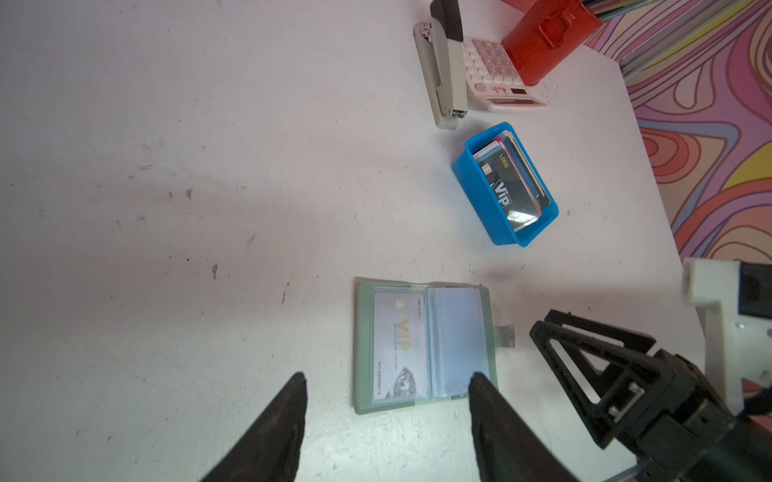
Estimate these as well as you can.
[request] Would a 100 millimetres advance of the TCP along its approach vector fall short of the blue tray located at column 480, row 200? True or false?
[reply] true
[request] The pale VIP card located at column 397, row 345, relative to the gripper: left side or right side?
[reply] It's right for the pale VIP card located at column 397, row 345.
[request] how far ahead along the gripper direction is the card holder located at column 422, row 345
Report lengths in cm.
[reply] Something like 12.7 centimetres.
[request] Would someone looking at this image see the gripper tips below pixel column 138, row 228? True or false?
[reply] True.
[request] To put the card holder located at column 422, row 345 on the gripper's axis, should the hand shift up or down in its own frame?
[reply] For pointing at the card holder located at column 422, row 345, the required vertical shift in gripper coordinates is down.
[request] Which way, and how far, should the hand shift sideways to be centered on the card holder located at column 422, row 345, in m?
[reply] Approximately 0.035 metres to the right.
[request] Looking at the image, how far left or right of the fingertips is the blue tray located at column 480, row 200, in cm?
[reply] Maybe 11.4 centimetres to the right.
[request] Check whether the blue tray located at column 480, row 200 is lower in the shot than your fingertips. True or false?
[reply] False.
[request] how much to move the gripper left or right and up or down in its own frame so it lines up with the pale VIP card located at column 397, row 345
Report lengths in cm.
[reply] To line the gripper up with the pale VIP card located at column 397, row 345 in its own frame, it should move 1.0 centimetres to the right and 10.9 centimetres down.
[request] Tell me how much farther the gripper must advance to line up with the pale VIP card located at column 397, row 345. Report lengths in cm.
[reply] 12.1 centimetres in the pointing direction.
